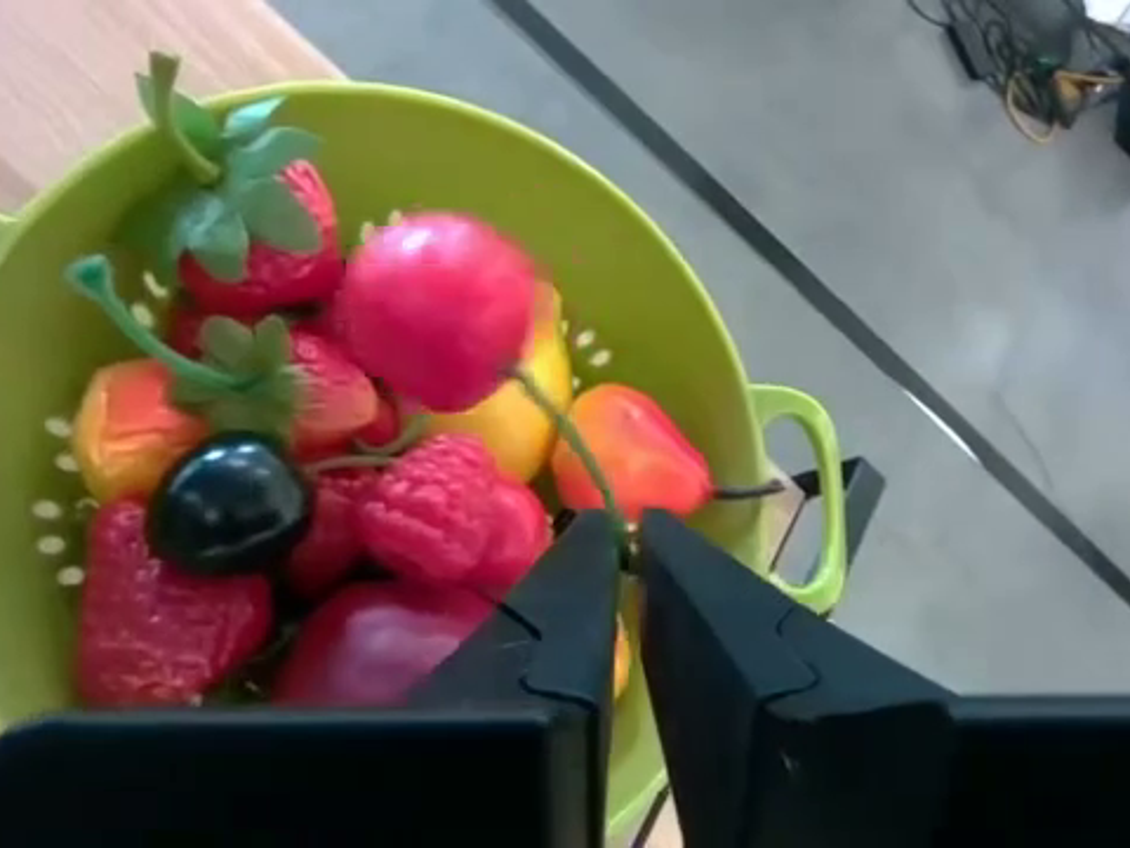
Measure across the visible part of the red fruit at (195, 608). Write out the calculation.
Actual size ~ 2.9 cm
Endpoints: (80, 601), (270, 614)
Apparent size = sqrt((270 - 80)**2 + (614 - 601)**2) = 190 px
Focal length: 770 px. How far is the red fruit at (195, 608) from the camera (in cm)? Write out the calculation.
Distance = focal length * actual size / apparent size = 770 * 2.9 / 190 = 11.8 cm
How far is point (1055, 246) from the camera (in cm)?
222.8
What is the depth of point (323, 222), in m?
0.137
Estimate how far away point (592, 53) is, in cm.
167.7
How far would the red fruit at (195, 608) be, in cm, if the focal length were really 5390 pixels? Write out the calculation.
Distance = focal length * actual size / apparent size = 5390 * 2.9 / 190 = 82.3 cm
